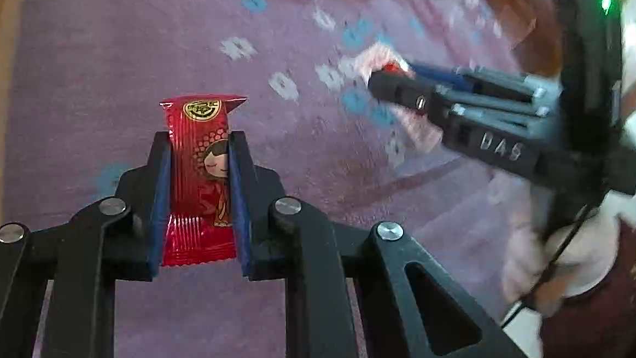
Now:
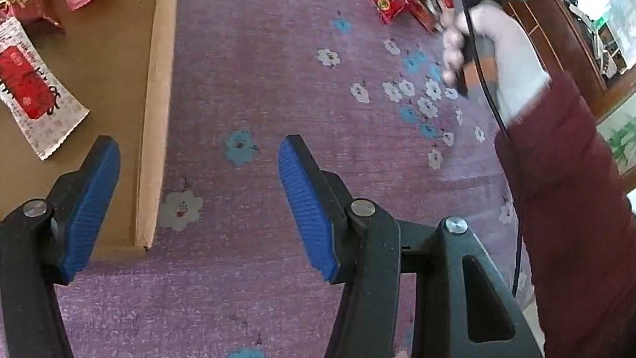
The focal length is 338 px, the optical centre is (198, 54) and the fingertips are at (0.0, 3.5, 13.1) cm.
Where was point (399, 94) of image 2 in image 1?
[339, 77]
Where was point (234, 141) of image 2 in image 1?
[108, 180]
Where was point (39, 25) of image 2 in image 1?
out of view
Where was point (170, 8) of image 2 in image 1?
[8, 30]
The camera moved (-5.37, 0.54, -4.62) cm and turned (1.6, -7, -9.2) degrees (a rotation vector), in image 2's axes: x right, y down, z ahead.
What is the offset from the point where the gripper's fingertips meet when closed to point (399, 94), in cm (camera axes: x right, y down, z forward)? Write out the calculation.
Match in image 1: (339, 77)
Lens distortion: too large to triangulate
Estimated depth ≈ 25.5 cm
Right of the camera ≈ 17.4 cm
Down from the camera ≈ 3.4 cm
Offset = (right, down, depth) − fingertips = (17.4, 3.4, 25.5) − (0.0, 3.5, 13.1) = (17.4, -0.1, 12.4) cm
Between the fingers? no
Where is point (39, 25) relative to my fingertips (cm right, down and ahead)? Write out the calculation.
Match in image 1: out of view, so can't triangulate
Estimated depth ≈ 19.1 cm
Right of the camera ≈ -9.8 cm
Down from the camera ≈ -1.8 cm
Offset = (right, down, depth) − fingertips = (-9.8, -1.8, 19.1) − (0.0, 3.5, 13.1) = (-9.8, -5.3, 6.0) cm
Between the fingers? no
